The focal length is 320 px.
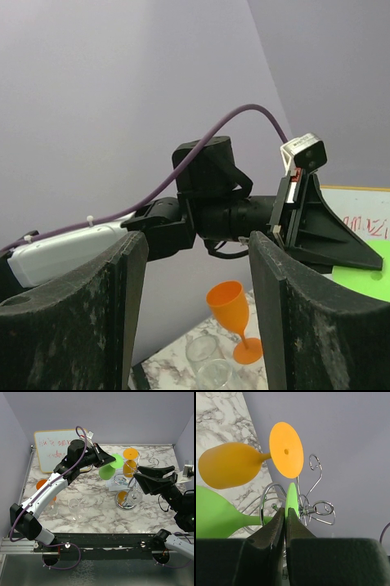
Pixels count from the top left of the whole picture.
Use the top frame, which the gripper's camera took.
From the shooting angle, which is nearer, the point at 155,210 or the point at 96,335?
the point at 96,335

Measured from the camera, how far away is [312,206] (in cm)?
33.4

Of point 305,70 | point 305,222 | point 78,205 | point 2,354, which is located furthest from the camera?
point 305,70

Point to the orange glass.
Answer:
(232, 314)

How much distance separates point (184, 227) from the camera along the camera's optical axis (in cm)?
37.1

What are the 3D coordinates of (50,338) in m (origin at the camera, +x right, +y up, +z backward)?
(-0.027, -0.027, -0.061)

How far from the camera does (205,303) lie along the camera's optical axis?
3.058ft

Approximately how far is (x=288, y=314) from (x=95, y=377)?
53 mm

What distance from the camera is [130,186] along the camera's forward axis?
0.813 meters

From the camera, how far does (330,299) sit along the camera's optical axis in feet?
0.225

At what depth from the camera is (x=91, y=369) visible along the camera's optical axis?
81mm

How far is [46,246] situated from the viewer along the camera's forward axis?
1.360 ft

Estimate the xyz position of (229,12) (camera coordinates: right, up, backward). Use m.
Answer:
(0.094, 0.501, -0.870)

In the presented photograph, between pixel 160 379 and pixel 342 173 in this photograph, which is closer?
pixel 160 379

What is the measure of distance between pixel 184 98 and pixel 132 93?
13.5 centimetres

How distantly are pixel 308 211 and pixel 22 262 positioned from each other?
0.362 meters

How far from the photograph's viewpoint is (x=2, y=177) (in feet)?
2.303

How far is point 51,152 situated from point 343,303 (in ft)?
2.515
